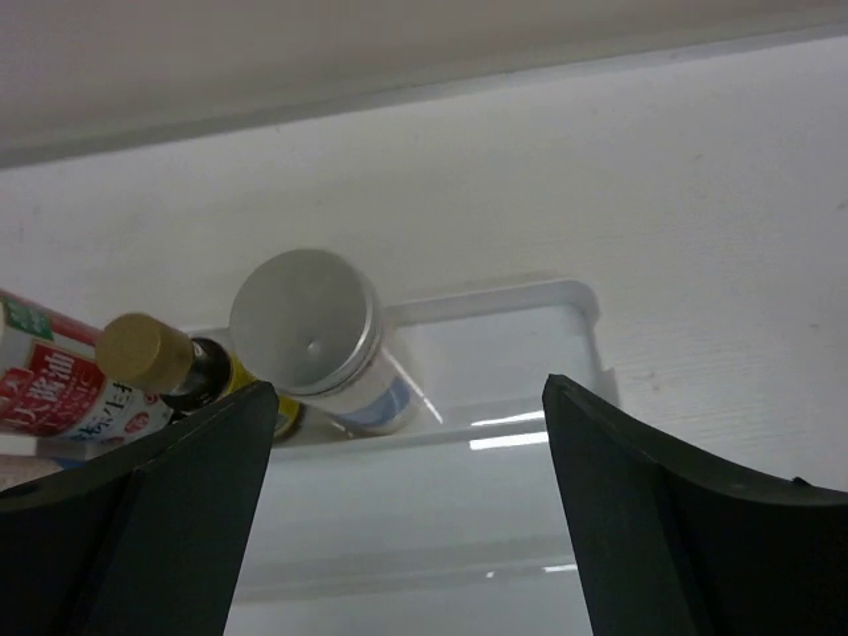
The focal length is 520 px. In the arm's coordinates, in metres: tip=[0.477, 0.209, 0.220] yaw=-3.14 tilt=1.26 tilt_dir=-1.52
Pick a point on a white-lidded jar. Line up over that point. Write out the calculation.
White-lidded jar: pixel (308, 325)
Where the gripper would land: (464, 467)
Gap right in the picture ~ -0.046 m
Gap up in the picture ~ 0.036 m
Picture right, in the arm's axes = (cos(yaw), sin(yaw)) = (cos(-3.14), sin(-3.14)) = (-1.000, -0.002)
Picture up, in the arm's axes = (-sin(yaw), cos(yaw)) = (0.002, -1.000)
Move = gap right * picture right + gap up * picture up = -0.046 * (-1.000, -0.002) + 0.036 * (0.002, -1.000) = (0.046, -0.036) m
Goal = tip + move = (0.477, 0.209) + (0.046, -0.036) = (0.523, 0.173) m
Distance to move = sqrt(0.046**2 + (-0.036)**2) = 0.058 m
Lined up already (within 0.02 m)? 0.058 >= 0.02, so no
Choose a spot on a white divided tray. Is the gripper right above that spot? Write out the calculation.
White divided tray: pixel (481, 351)
Where the gripper would land: (464, 467)
Gap right in the picture ~ 0.014 m
Gap up in the picture ~ 0.073 m
Picture right, in the arm's axes = (cos(yaw), sin(yaw)) = (cos(-3.14), sin(-3.14)) = (-1.000, -0.002)
Picture up, in the arm's axes = (-sin(yaw), cos(yaw)) = (0.002, -1.000)
Move = gap right * picture right + gap up * picture up = 0.014 * (-1.000, -0.002) + 0.073 * (0.002, -1.000) = (-0.014, -0.073) m
Goal = tip + move = (0.477, 0.209) + (-0.014, -0.073) = (0.463, 0.136) m
Distance to move = sqrt((-0.014)**2 + (-0.073)**2) = 0.074 m
Lined up (within 0.02 m)? 0.074 >= 0.02, so no
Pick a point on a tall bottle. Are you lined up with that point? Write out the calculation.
Tall bottle: pixel (142, 351)
Where the gripper would land: (464, 467)
Gap right in the picture ~ -0.111 m
Gap up in the picture ~ 0.028 m
Picture right, in the arm's axes = (cos(yaw), sin(yaw)) = (cos(-3.14), sin(-3.14)) = (-1.000, -0.002)
Picture up, in the arm's axes = (-sin(yaw), cos(yaw)) = (0.002, -1.000)
Move = gap right * picture right + gap up * picture up = -0.111 * (-1.000, -0.002) + 0.028 * (0.002, -1.000) = (0.111, -0.028) m
Goal = tip + move = (0.477, 0.209) + (0.111, -0.028) = (0.588, 0.181) m
Distance to move = sqrt(0.111**2 + (-0.028)**2) = 0.114 m
Lined up (within 0.02 m)? 0.114 >= 0.02, so no
